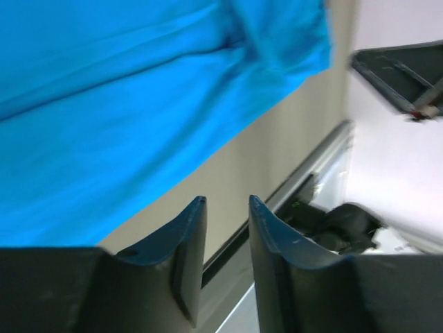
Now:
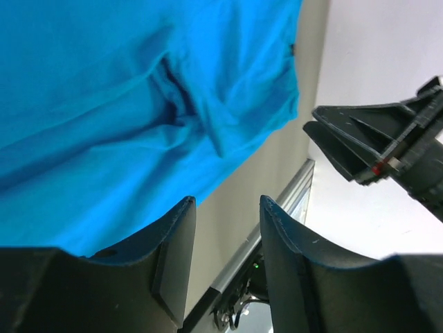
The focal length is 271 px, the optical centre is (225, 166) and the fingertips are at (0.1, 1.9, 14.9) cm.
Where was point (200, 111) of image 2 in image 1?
[251, 37]
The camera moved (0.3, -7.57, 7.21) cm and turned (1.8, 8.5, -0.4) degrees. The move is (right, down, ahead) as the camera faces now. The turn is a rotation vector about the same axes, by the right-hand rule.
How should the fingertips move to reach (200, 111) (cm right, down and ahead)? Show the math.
Match in image 1: (251, 37)
Lens distortion: small
With the camera's turn undone = (251, 37) rotated by (-1.8, -8.5, 0.4) degrees = (211, 48)
Disparity in y = 48 - 111 = -63 px
Pixels from centre = 48 - 166 = -118 px
Depth = (focal length * move down - pixels from centre * move ahead) / disparity = (271 * (-7.57) - (-118) * 7.21) / (-63) = (-2051.47 - (-850.78)) / (-63) = -1200.69 / (-63) = 19.1 cm
Right of the camera = (x - centre x) * depth / focal length = (200 - 225) * 19.1 / 271 = -1.8 cm
Down from the camera = (y - centre y) * depth / focal length = (111 - 166) * 19.1 / 271 = -3.9 cm
Offset = (right, down, depth) - fingertips = (-1.8, -3.9, 19.1) - (0.1, 1.9, 14.9) = (-1.9, -5.8, 4.2) cm
Is that point where the fingertips would close? no
